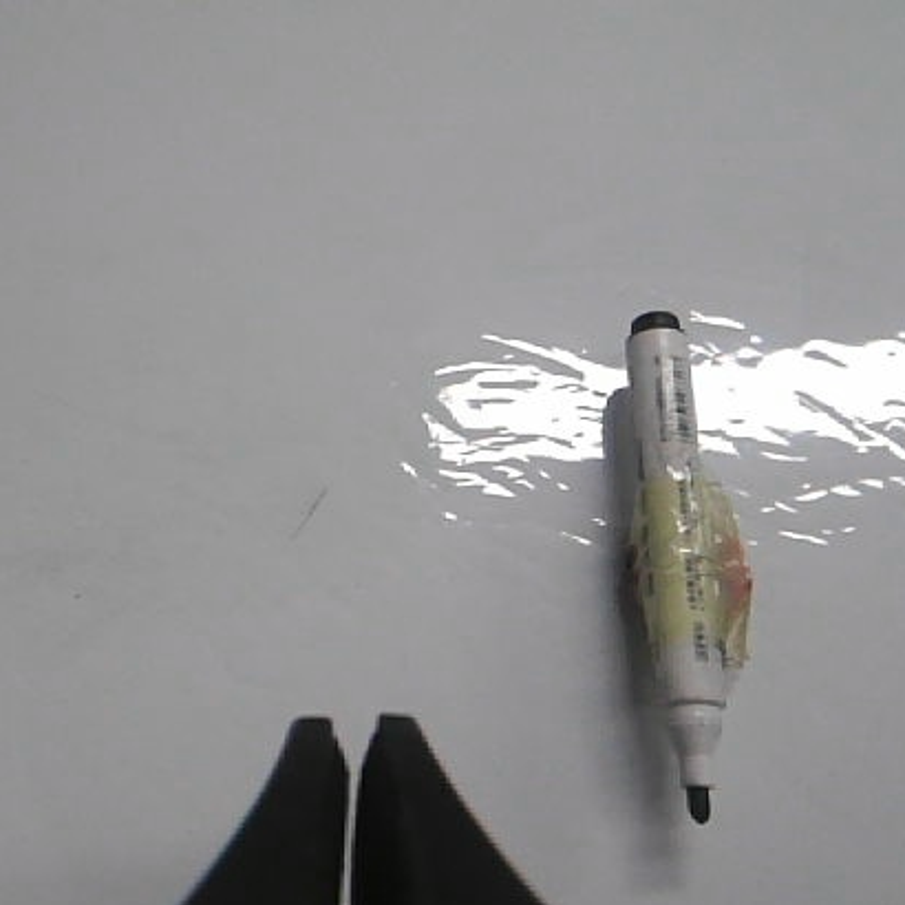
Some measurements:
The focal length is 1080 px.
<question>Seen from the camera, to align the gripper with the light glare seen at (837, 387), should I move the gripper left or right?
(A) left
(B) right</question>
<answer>(B)</answer>
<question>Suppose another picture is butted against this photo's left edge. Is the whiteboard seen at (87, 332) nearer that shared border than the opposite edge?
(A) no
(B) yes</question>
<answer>(B)</answer>
